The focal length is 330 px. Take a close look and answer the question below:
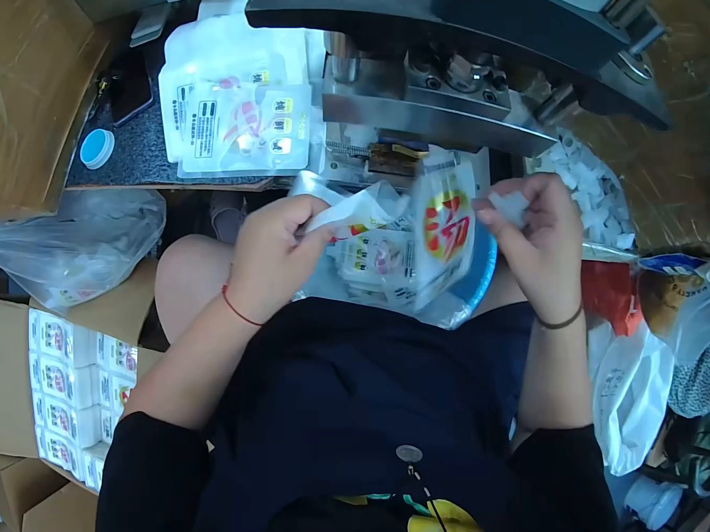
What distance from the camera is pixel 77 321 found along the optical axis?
2.302ft

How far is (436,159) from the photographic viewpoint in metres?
0.329

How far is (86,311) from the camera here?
706 mm

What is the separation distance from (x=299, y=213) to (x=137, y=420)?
0.290 m

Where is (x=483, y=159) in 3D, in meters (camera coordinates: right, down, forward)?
(0.172, -0.142, 0.400)

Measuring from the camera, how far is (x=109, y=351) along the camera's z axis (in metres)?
0.703

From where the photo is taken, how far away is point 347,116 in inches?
12.16

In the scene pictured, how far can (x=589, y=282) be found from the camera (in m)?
0.662

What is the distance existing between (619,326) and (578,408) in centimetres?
44.9

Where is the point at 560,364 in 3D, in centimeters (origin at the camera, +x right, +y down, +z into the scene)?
(20.8, 9.8, 27.2)

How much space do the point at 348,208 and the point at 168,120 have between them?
0.905 feet

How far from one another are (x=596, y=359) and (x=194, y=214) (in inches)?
49.71

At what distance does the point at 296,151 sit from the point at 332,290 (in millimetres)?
306

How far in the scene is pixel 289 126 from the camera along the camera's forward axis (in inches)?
14.56

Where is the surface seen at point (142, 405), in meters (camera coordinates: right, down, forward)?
(-0.233, 0.155, 0.283)

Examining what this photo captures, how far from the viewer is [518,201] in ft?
0.858

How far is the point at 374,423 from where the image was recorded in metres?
0.297
